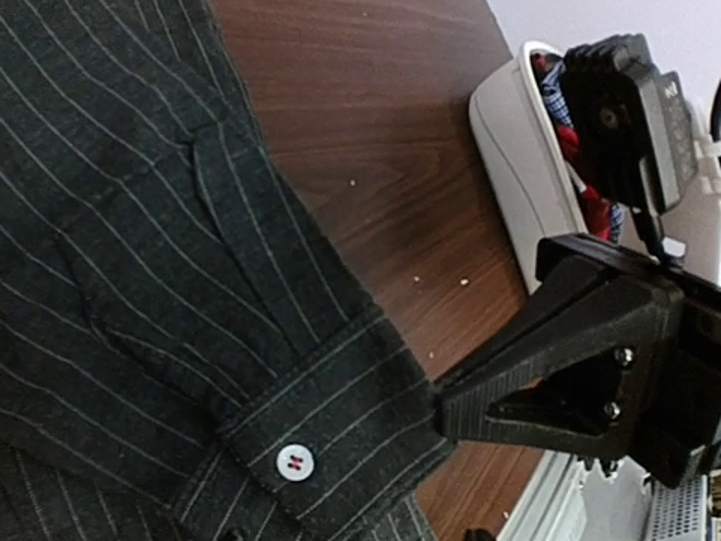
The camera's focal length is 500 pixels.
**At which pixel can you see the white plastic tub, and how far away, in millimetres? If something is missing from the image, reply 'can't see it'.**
x=520, y=143, 401mm

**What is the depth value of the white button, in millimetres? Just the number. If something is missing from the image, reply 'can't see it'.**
144

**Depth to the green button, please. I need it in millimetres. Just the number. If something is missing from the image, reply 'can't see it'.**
can't see it

